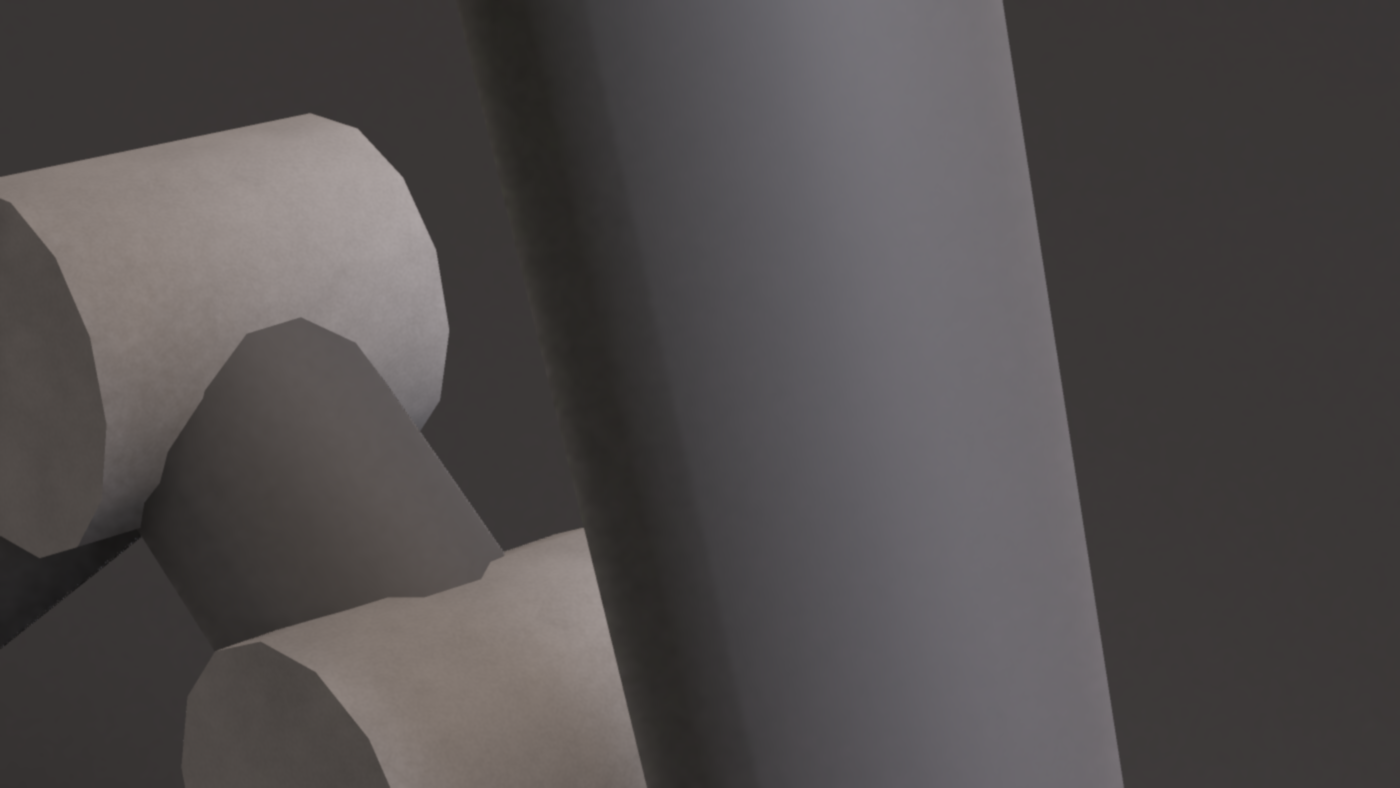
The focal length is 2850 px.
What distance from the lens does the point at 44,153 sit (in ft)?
5.85

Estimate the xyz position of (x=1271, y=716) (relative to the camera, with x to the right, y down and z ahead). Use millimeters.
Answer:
(209, 118, 1043)

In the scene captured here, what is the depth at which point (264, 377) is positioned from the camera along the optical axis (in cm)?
62.7

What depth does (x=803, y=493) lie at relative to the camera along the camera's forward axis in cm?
41.7

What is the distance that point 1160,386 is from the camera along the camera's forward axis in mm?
1378

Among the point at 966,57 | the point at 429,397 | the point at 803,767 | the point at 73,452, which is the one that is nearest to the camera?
the point at 966,57

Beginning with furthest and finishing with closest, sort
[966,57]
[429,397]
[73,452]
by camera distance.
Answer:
[429,397] → [73,452] → [966,57]

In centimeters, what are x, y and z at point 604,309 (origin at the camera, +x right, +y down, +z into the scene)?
(-1.4, -1.2, 41.5)

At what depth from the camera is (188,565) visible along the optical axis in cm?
62.5

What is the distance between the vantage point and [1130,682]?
1.07m

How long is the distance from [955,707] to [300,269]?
255 millimetres

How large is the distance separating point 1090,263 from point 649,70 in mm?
1196

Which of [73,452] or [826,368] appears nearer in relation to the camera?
[826,368]

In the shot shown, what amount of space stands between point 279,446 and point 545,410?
727 millimetres

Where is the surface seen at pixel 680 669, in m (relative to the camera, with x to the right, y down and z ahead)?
(-0.003, 0.043, 0.443)

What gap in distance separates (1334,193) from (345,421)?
1.17 meters

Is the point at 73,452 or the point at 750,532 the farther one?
the point at 73,452

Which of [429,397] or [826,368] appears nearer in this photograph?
[826,368]

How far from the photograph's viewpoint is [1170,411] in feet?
4.41

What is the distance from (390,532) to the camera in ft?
2.01

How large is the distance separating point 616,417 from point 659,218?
0.123 feet

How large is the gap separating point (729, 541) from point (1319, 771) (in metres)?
0.63

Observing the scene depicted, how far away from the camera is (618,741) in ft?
1.95
